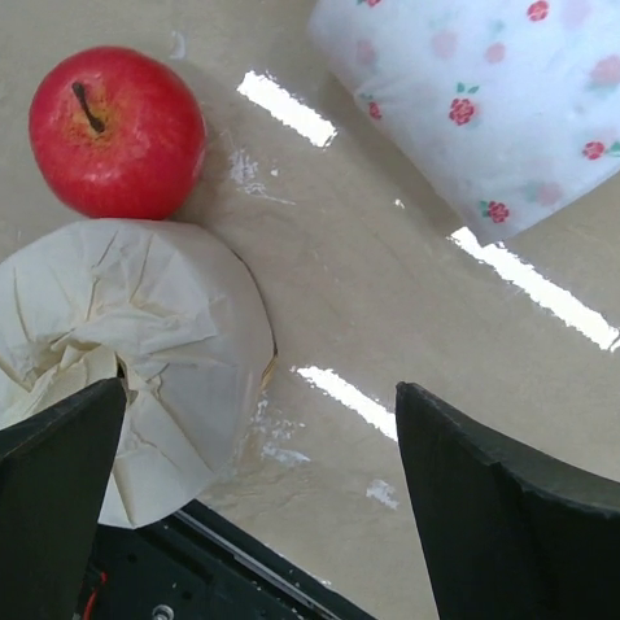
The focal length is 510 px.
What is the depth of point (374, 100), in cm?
20.0
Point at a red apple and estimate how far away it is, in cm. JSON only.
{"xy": [117, 130], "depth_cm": 21.0}
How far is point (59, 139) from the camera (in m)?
0.212
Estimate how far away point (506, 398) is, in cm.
28.0
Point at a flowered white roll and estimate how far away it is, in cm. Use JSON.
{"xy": [497, 91], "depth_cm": 16.7}
